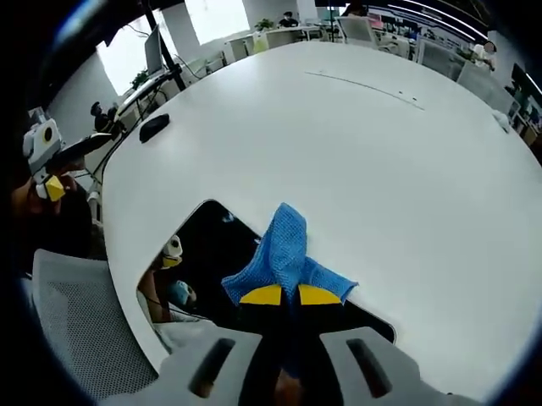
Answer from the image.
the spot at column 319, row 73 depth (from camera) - 35.6 centimeters
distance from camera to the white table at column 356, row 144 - 20.1 centimeters
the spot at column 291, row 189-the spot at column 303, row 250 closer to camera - the spot at column 303, row 250
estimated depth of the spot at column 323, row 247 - 14.5 centimeters
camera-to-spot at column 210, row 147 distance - 24.8 centimeters
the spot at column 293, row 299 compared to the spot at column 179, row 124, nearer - the spot at column 293, row 299
